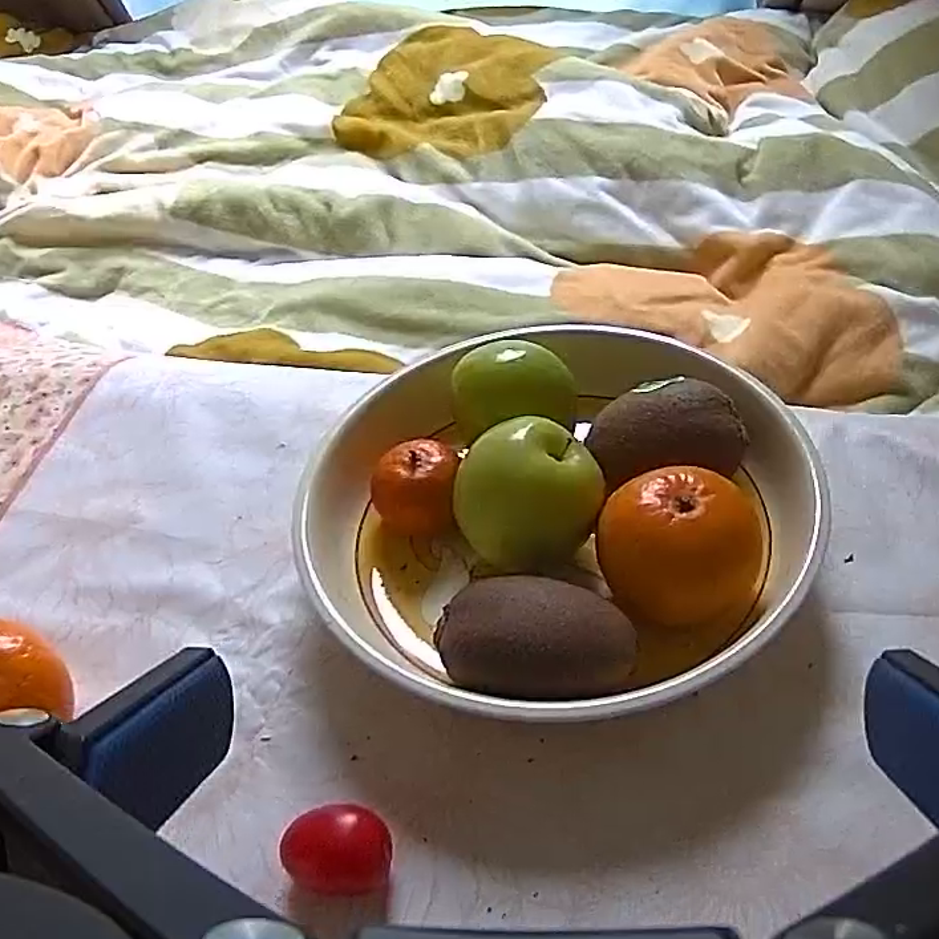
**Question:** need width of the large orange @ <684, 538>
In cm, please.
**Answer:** Best guess: 5.9 cm.

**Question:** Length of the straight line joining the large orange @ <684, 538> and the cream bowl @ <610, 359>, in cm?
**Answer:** Somewhere around 13.1 cm.

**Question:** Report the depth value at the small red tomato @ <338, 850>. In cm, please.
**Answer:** 27.8 cm, roughly.

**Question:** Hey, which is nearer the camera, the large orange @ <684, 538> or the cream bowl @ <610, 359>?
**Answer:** That's the large orange.

